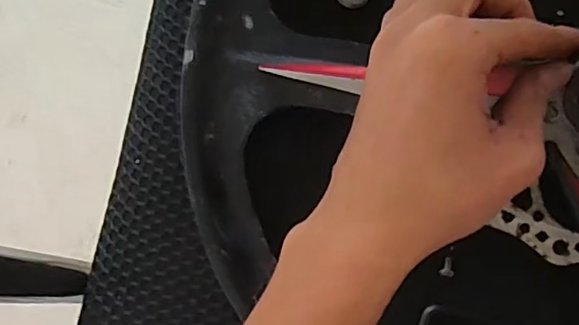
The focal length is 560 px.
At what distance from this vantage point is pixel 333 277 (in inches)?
8.11

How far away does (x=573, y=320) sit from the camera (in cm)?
29.6

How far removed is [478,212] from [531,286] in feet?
0.426

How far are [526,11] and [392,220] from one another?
118mm

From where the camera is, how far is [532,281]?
306 millimetres

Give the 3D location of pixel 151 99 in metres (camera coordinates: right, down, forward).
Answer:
(-0.083, -0.038, 0.355)

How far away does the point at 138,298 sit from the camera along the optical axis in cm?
33.6

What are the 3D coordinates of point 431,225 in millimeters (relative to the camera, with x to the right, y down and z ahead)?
(54, 24, 206)

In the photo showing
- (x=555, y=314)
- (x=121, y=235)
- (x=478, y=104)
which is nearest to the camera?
(x=478, y=104)

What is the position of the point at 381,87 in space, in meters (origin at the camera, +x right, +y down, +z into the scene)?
(0.037, -0.029, 0.217)

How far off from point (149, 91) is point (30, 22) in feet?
2.170

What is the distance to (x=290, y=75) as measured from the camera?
0.309 meters

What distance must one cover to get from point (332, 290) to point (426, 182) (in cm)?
5.3

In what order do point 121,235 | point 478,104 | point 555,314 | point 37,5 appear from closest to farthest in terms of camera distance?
point 478,104, point 555,314, point 121,235, point 37,5

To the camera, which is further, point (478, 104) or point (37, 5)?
point (37, 5)

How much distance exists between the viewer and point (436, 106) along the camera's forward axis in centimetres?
20.1

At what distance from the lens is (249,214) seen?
313mm

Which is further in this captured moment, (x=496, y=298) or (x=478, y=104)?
(x=496, y=298)

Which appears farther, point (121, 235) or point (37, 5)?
point (37, 5)

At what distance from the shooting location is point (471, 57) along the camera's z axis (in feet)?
0.654

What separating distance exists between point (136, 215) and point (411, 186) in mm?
197

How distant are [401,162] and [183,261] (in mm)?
177

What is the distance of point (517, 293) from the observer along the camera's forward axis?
0.310m
